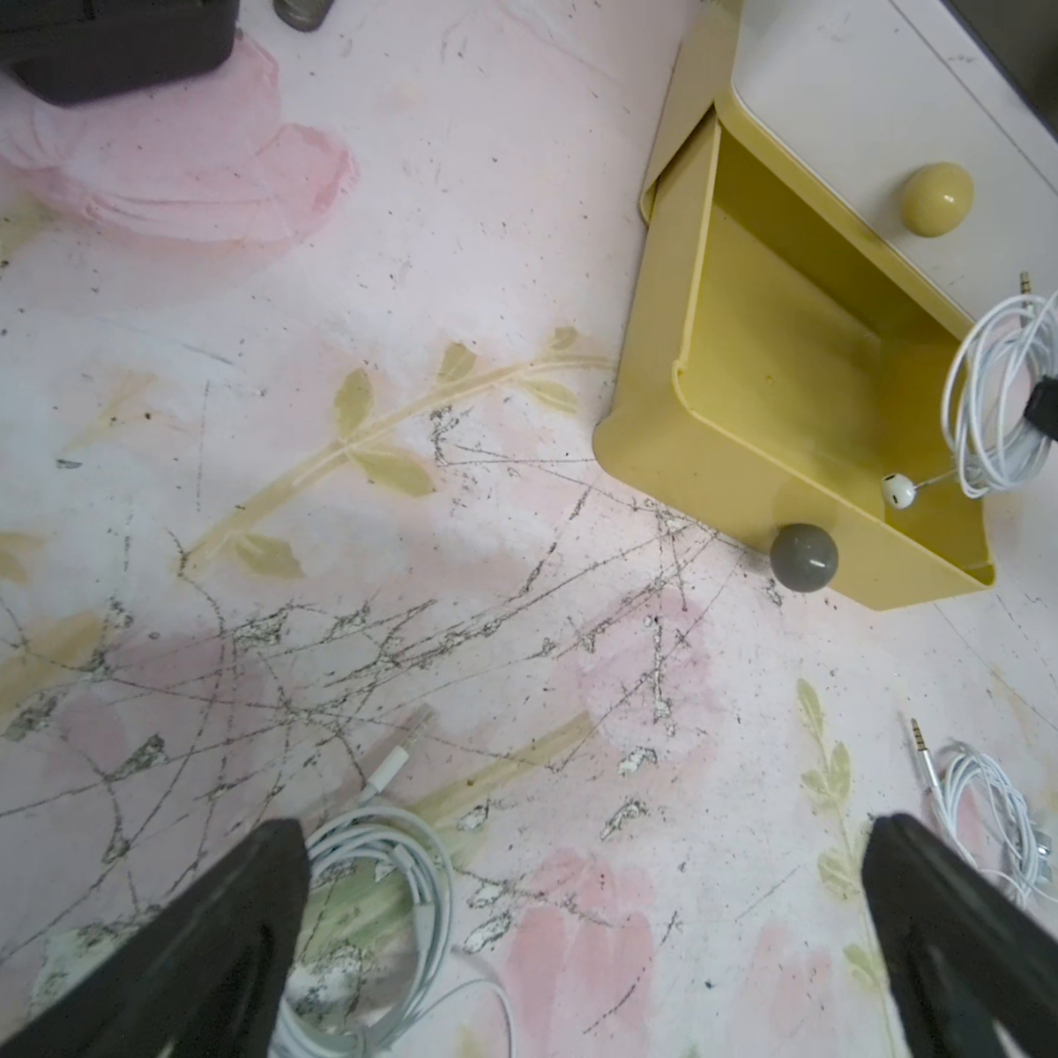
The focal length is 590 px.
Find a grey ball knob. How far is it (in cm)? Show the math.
Pixel: (806, 553)
Opposite edges: (770, 558), (837, 558)
Size in pixels = 837 - 770 = 67 px
True size ~ 2.8 cm
Depth = focal length * true size / size in pixels = 590 * 2.8 / 67 = 24.7 cm
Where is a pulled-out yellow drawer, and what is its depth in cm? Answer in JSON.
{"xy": [783, 358], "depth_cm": 34.9}
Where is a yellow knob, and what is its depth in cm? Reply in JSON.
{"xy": [942, 185], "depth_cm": 25.9}
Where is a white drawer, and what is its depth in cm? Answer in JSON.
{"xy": [871, 82], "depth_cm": 24.7}
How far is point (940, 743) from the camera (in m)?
0.322
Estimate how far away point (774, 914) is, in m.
0.233
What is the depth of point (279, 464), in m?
0.191
